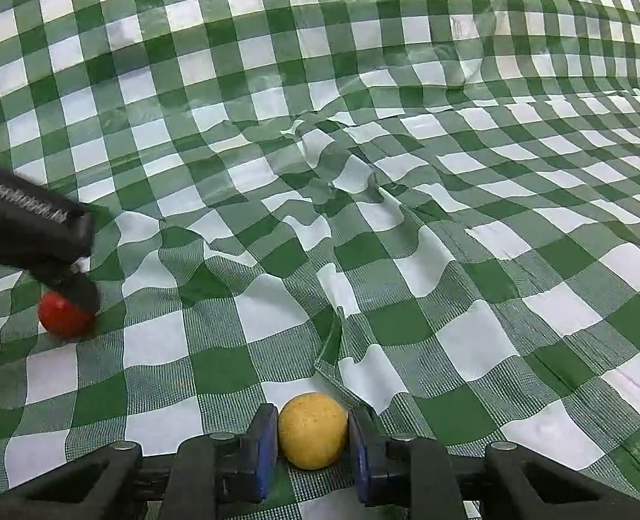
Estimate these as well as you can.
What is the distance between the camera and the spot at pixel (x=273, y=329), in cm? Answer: 20.2
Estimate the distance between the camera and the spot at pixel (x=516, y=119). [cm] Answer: 40.6
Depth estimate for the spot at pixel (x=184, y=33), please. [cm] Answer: 39.0
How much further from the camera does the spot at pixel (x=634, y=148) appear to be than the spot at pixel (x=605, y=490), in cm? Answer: 31.6
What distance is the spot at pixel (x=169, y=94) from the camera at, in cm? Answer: 40.6
